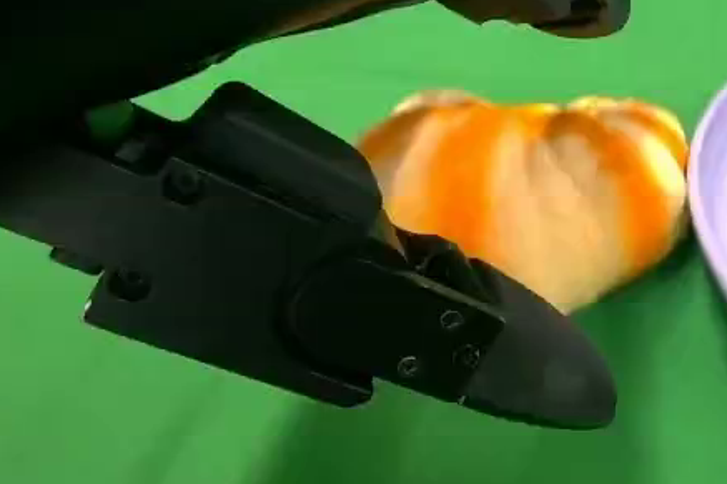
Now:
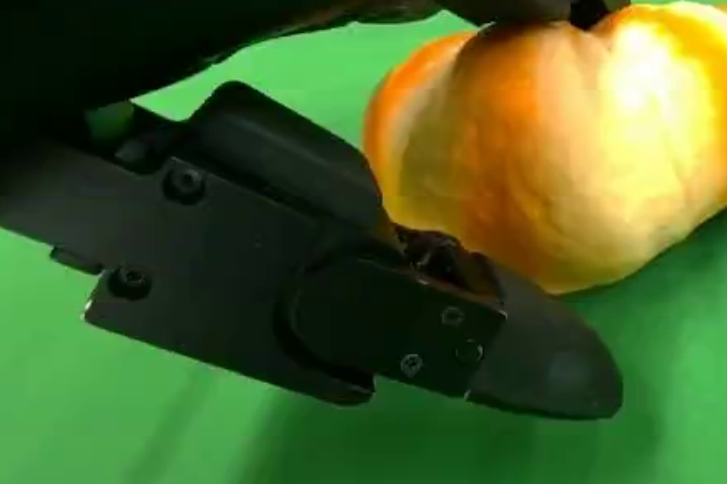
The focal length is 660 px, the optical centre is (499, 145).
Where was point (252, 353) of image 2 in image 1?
on the gripper
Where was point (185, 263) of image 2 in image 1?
on the gripper
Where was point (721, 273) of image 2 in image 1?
[610, 334]
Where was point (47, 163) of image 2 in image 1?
on the gripper
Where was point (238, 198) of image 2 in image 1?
on the gripper
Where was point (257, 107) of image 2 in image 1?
on the gripper
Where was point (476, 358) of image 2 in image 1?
on the gripper
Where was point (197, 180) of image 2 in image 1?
on the gripper
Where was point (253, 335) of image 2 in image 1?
on the gripper
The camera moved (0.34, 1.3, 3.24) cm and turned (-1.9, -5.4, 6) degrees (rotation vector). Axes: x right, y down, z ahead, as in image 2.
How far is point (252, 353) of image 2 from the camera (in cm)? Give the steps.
Match in image 1: it moves with the camera, so can't triangulate
Depth by eye: about 8.1 cm
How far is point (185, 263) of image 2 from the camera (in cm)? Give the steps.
Match in image 1: it moves with the camera, so can't triangulate
Depth by eye: about 7.7 cm
